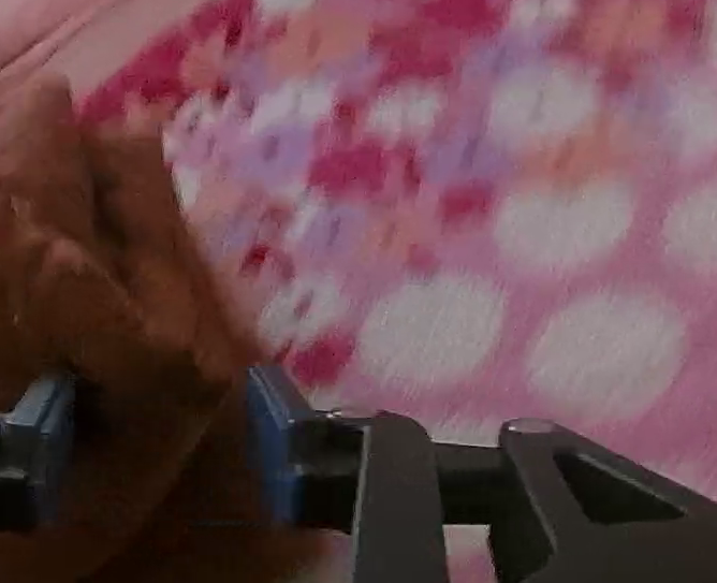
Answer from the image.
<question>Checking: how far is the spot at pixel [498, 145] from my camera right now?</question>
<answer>The depth is 30.2 centimetres.</answer>
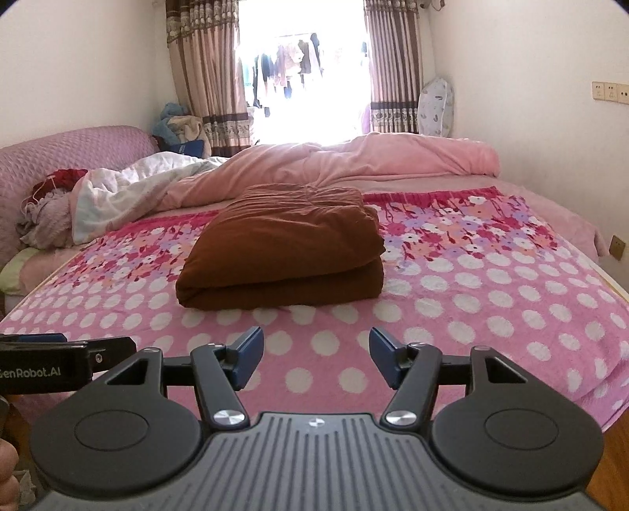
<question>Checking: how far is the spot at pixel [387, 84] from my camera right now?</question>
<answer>The depth is 234.3 centimetres.</answer>
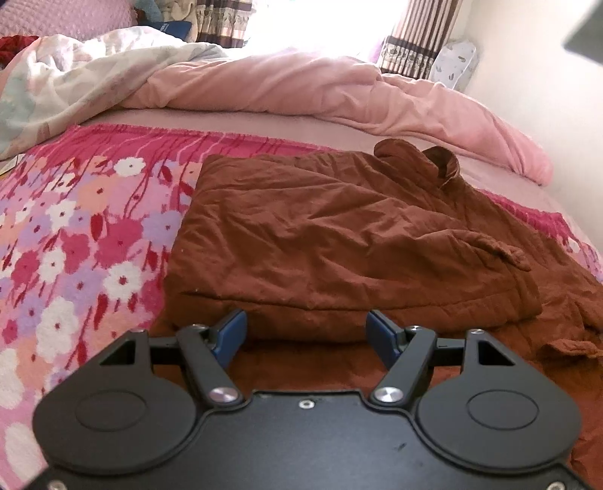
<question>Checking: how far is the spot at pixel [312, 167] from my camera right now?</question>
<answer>The depth is 32.3 centimetres.</answer>
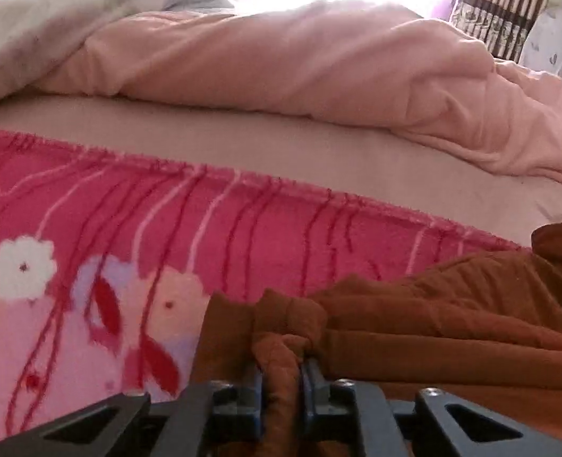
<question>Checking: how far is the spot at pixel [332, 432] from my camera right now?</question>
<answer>The depth is 9.5 centimetres.</answer>
